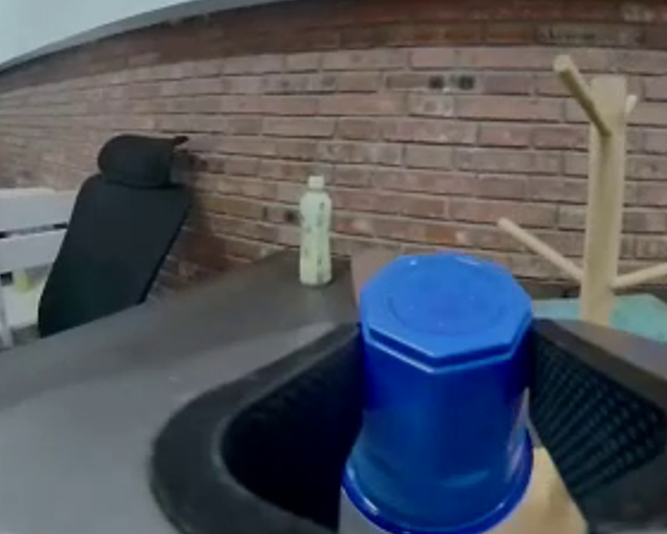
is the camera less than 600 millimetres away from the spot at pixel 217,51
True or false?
False.
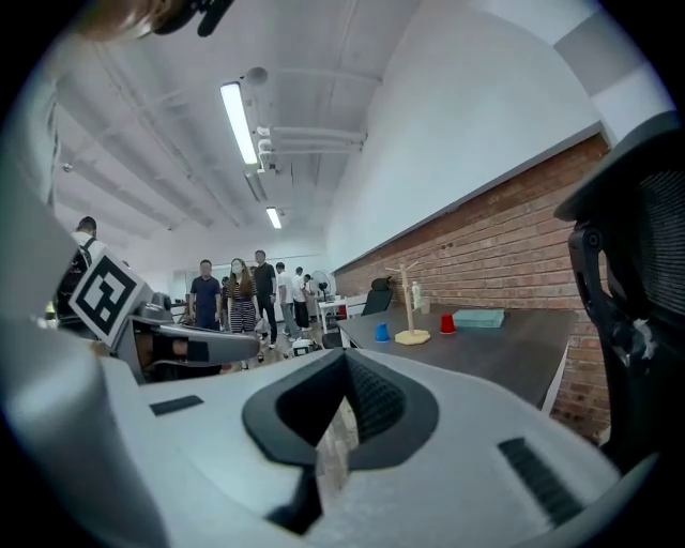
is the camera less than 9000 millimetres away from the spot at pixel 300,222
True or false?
True.
